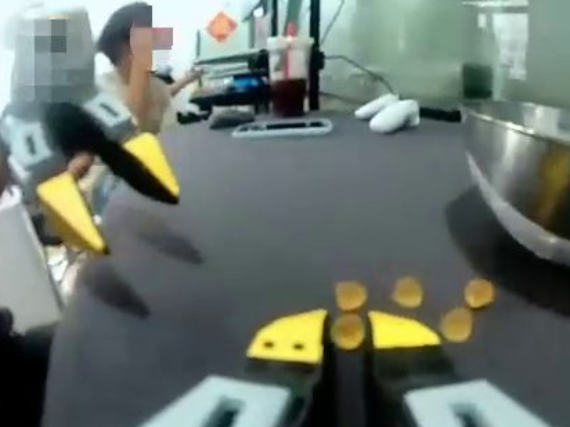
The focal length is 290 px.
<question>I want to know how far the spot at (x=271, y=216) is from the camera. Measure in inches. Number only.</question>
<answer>8.9</answer>
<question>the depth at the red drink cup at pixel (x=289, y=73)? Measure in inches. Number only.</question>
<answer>23.0</answer>
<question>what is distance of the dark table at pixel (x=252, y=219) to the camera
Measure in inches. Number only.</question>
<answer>8.8</answer>
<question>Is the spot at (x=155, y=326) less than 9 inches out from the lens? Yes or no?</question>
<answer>Yes.</answer>
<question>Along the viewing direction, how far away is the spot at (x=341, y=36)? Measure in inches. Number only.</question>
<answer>43.7</answer>
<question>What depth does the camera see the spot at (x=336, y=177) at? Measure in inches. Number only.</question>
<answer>11.4</answer>
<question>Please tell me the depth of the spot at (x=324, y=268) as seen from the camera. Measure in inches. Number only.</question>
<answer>6.5</answer>
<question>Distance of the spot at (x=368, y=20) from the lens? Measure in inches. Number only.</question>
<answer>34.9</answer>
